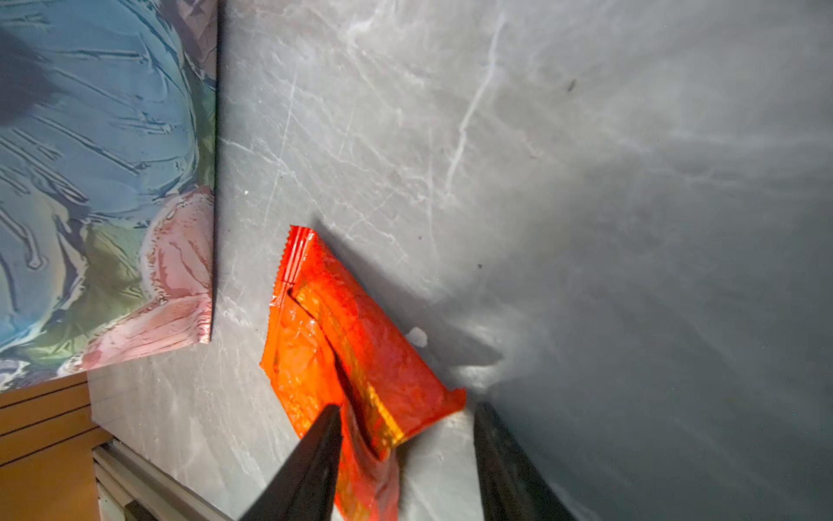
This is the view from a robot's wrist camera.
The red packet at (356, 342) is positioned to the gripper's left.
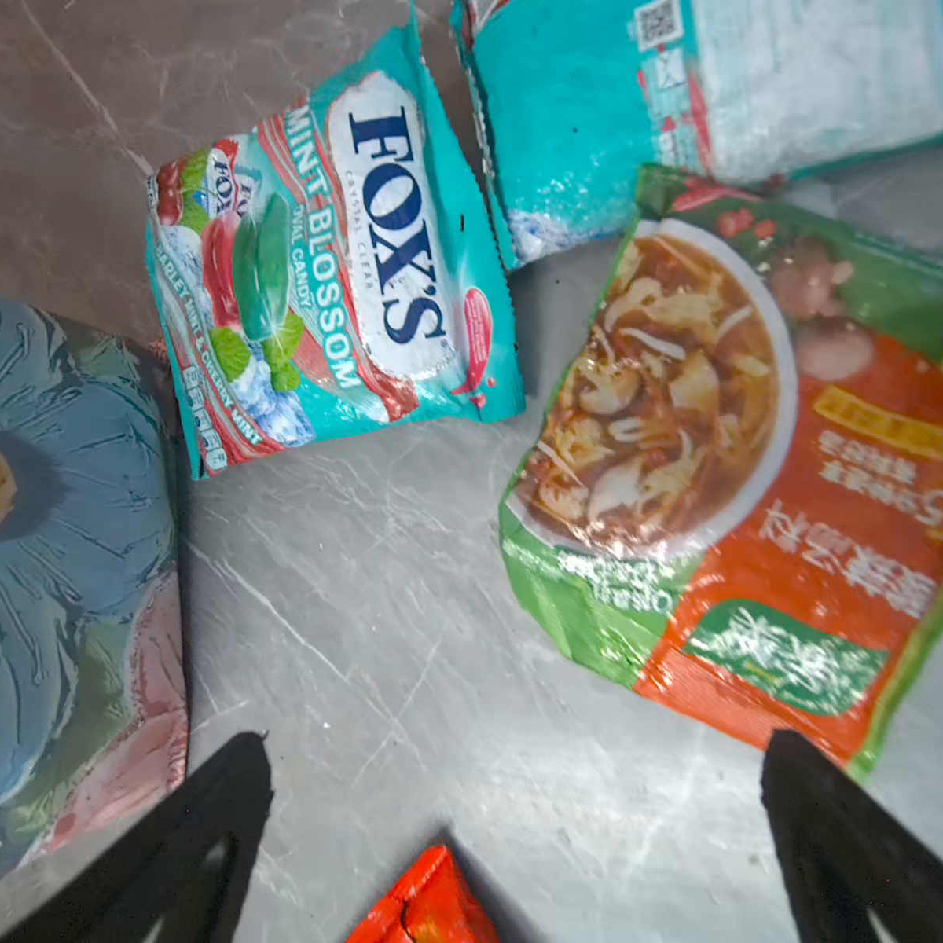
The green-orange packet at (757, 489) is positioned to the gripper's right.
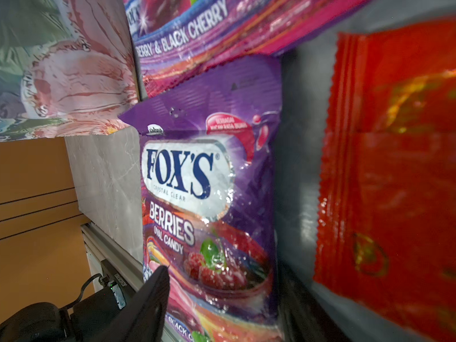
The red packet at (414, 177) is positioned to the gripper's right.
